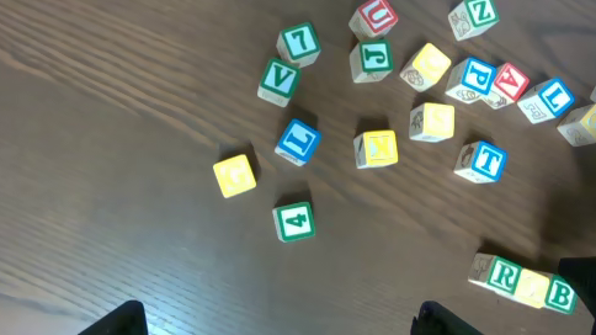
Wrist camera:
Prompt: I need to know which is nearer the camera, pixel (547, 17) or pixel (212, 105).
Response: pixel (212, 105)

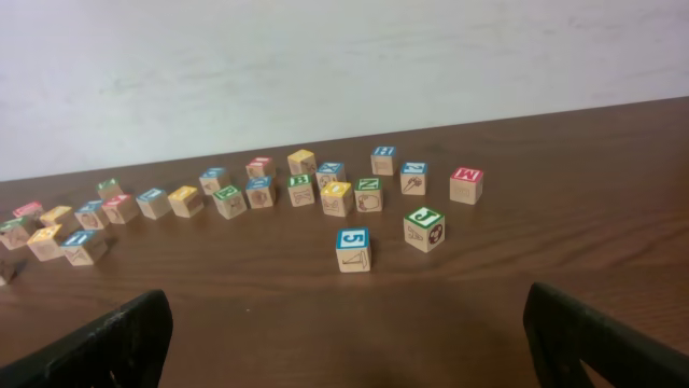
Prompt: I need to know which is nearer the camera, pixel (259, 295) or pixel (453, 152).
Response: pixel (259, 295)

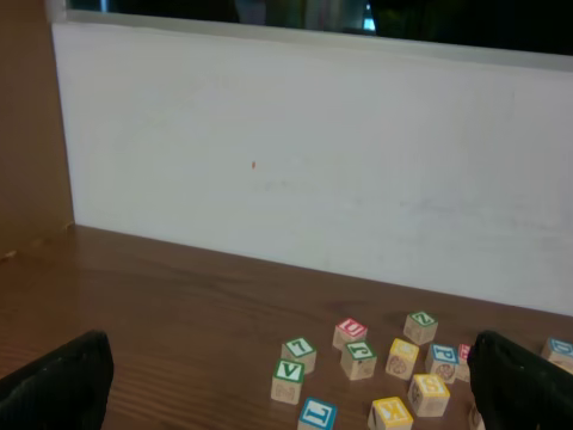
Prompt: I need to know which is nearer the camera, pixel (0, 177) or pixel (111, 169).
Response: pixel (0, 177)

